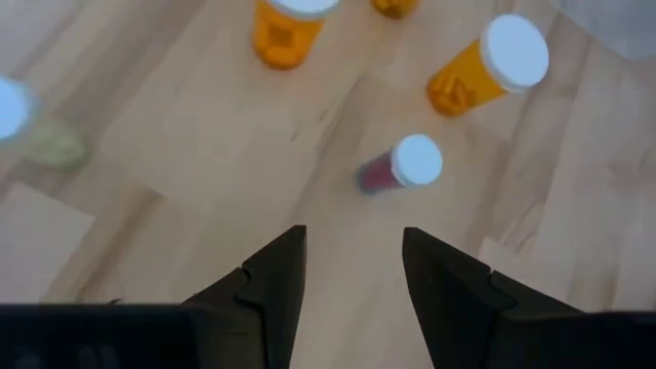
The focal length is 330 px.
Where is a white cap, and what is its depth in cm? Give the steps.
Location: (514, 44)
Endpoints: (488, 26), (542, 79)
Size in pixels = √((542 − 488)² + (79 − 26)²) = 76 px
True size ≈ 4.8 cm
Depth = focal length × true size / size in pixels = 330 × 4.8 / 76 = 20.8 cm
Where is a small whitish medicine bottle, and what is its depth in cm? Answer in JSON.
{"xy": [26, 123], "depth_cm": 12.9}
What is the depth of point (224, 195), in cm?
20.6
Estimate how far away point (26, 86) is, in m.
0.181
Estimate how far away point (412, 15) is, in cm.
27.0
